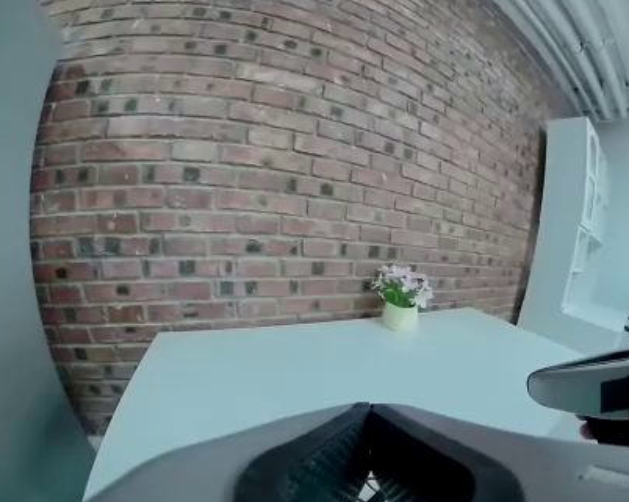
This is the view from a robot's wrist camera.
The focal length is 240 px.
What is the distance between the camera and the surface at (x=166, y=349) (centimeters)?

Roughly 49.5 centimeters from the viewpoint.

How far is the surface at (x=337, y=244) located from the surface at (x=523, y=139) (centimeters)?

About 127.4 centimeters apart.

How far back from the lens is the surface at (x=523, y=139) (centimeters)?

Roughly 97.8 centimeters.

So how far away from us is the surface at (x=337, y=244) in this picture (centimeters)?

72.1 centimeters from the camera.

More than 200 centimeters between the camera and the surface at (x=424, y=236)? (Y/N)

N.

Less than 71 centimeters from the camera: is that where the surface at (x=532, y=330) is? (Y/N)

N.

